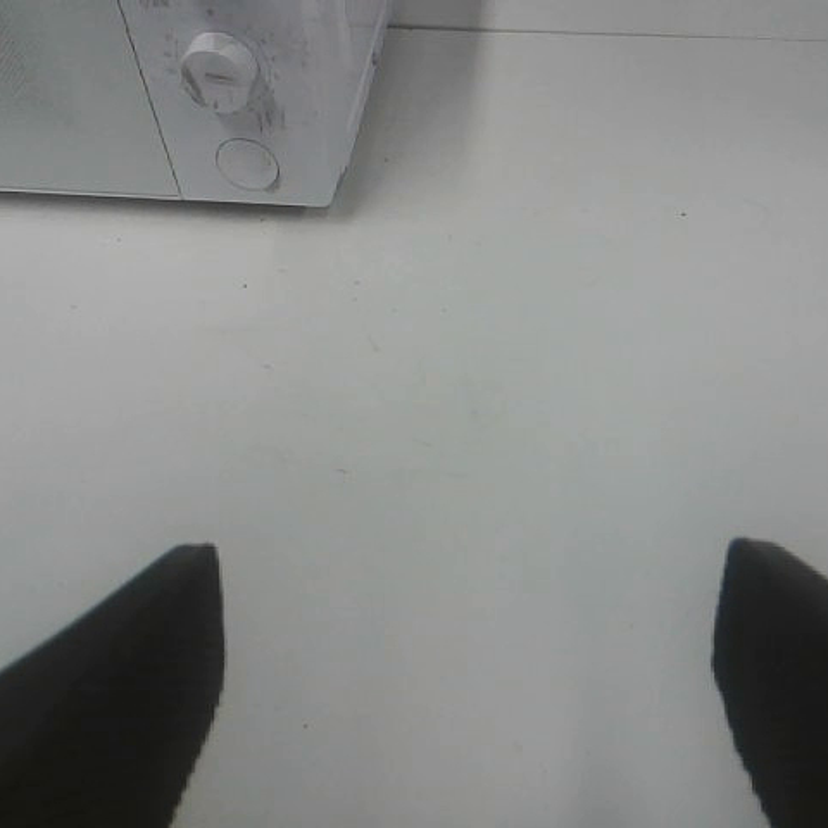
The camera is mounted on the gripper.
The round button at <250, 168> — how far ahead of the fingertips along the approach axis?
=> Approx. 0.417 m
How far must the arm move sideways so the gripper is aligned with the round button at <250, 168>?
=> 0.117 m to the left
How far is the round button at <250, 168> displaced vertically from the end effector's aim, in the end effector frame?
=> 0.008 m up
